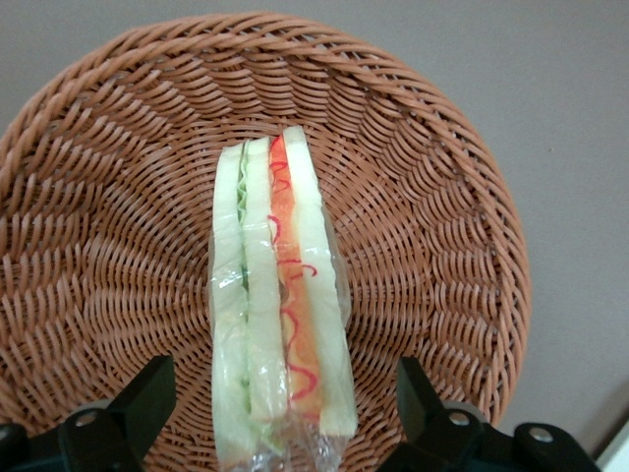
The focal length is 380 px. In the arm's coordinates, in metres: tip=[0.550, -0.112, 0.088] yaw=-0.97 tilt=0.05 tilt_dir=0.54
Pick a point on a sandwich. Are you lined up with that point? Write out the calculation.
Sandwich: pixel (279, 314)
Going straight down, the gripper lands at: (288, 363)
Gap right in the image ~ -0.001 m
Gap up in the image ~ 0.029 m
Image right, in the arm's axes = (cos(yaw), sin(yaw)) = (cos(-0.97), sin(-0.97)) = (0.565, -0.825)
Image up, in the arm's axes = (-sin(yaw), cos(yaw)) = (0.825, 0.565)
Move = gap right * image right + gap up * image up = -0.001 * (0.565, -0.825) + 0.029 * (0.825, 0.565) = (0.023, 0.017) m
Goal = tip + move = (0.550, -0.112) + (0.023, 0.017) = (0.573, -0.095) m
Length of the move = sqrt(0.023**2 + 0.017**2) = 0.029 m
Lined up (within 0.02 m)? 0.029 >= 0.02, so no
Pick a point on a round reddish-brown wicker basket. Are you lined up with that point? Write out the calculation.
Round reddish-brown wicker basket: pixel (442, 236)
Going straight down, the gripper lands at: (288, 363)
Gap right in the image ~ 0.086 m
Gap up in the image ~ 0.048 m
Image right, in the arm's axes = (cos(yaw), sin(yaw)) = (cos(-0.97), sin(-0.97)) = (0.565, -0.825)
Image up, in the arm's axes = (-sin(yaw), cos(yaw)) = (0.825, 0.565)
Move = gap right * image right + gap up * image up = 0.086 * (0.565, -0.825) + 0.048 * (0.825, 0.565) = (0.088, -0.044) m
Goal = tip + move = (0.550, -0.112) + (0.088, -0.044) = (0.638, -0.156) m
Length of the move = sqrt(0.088**2 + (-0.044)**2) = 0.098 m
Lined up (within 0.02 m)? 0.098 >= 0.02, so no
